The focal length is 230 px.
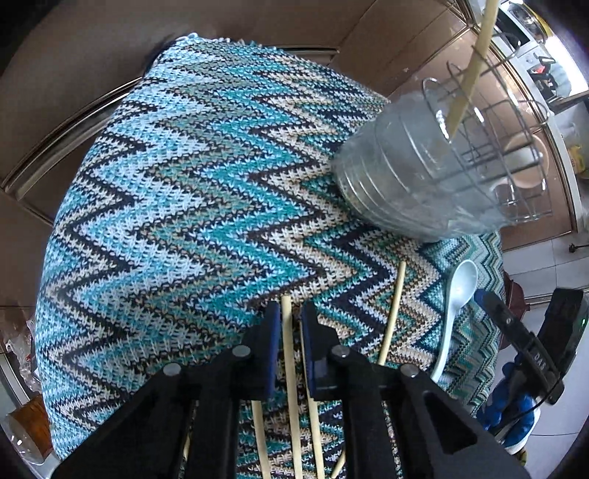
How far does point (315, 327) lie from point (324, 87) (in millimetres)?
211

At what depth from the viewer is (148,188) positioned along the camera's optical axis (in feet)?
0.37

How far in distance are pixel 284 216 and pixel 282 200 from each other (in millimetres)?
10

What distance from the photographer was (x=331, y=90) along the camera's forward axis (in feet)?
0.60

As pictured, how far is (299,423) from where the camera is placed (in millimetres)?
116

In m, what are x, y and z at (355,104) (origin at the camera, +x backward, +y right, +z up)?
(-0.191, 0.065, 0.146)

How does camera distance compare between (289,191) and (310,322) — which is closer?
(310,322)

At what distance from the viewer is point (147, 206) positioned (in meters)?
0.11

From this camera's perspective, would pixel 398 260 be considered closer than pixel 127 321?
No

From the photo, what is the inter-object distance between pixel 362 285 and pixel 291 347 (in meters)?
0.07

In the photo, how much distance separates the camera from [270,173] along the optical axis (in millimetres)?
142

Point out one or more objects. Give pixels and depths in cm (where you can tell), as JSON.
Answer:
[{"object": "wooden chopstick", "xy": [289, 353], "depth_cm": 12.3}, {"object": "zigzag cloth", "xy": [176, 206], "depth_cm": 11.7}, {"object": "clear plastic utensil holder", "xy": [415, 184]}]

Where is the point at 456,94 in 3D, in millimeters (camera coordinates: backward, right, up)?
(-63, 75, 70)

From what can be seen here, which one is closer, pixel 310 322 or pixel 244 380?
pixel 244 380

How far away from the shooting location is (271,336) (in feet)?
0.29

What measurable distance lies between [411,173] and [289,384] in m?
0.14

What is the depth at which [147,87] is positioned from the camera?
11.9cm

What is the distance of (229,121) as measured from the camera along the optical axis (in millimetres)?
139
